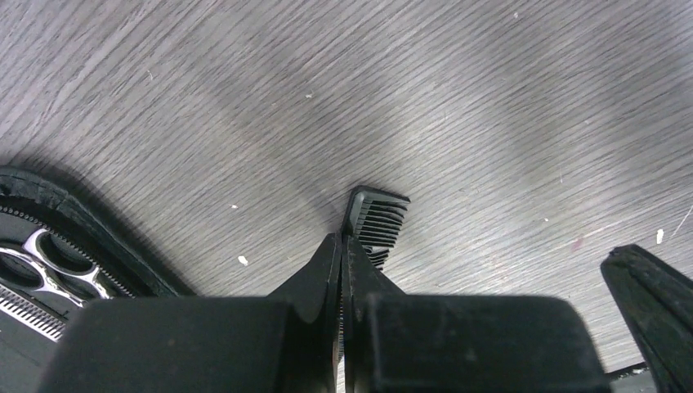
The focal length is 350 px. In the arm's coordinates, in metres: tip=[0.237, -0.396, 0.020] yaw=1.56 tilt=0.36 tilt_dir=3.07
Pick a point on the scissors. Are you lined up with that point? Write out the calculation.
Scissors: pixel (29, 254)
Where the gripper would land: (338, 234)
Error right in the picture: about -0.126 m
Error up in the picture: about -0.001 m
Picture right, in the arm's axes = (cos(yaw), sin(yaw)) = (cos(1.56), sin(1.56)) = (0.011, 1.000)
Picture up, in the arm's axes = (-sin(yaw), cos(yaw)) = (-1.000, 0.011)
Move = error right * picture right + error up * picture up = -0.126 * (0.011, 1.000) + (-0.001) * (-1.000, 0.011) = (0.000, -0.126) m
New position = tip + move = (0.237, -0.396) + (0.000, -0.126) = (0.237, -0.522) m
Distance to move = sqrt(0.000^2 + (-0.126)^2) = 0.126 m
Lined up (within 0.02 m)? 0.126 >= 0.02, so no
